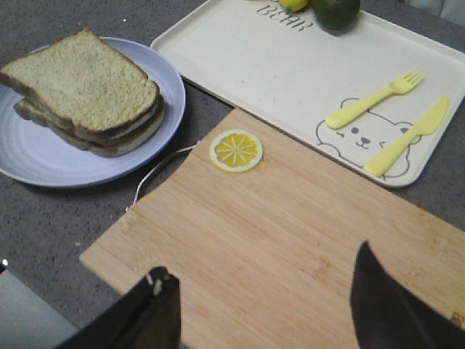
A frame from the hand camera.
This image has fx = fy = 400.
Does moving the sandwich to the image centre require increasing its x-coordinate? yes
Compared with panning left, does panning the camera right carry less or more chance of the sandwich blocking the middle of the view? less
